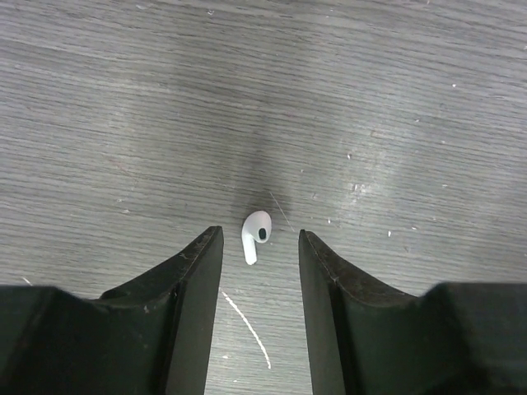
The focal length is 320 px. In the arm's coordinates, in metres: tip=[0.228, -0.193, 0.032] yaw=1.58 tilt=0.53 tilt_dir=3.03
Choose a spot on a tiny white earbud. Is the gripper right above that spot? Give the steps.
Tiny white earbud: pixel (257, 225)
Spot straight below the gripper: (257, 226)
Error right in the picture ≈ 0.000 m
Error up in the picture ≈ 0.000 m
Picture right, in the arm's axes = (cos(yaw), sin(yaw)) = (cos(1.58), sin(1.58)) = (-0.009, 1.000)
Picture up, in the arm's axes = (-sin(yaw), cos(yaw)) = (-1.000, -0.009)
Move = error right · picture right + error up · picture up = 0.000 · (-0.009, 1.000) + 0.000 · (-1.000, -0.009) = (0.000, 0.000) m
New position = tip + move = (0.228, -0.193) + (0.000, 0.000) = (0.228, -0.193) m
Distance to move = √(0.000² + 0.000²) = 0.000 m
Lined up (within 0.02 m)? 0.000 < 0.02, so yes
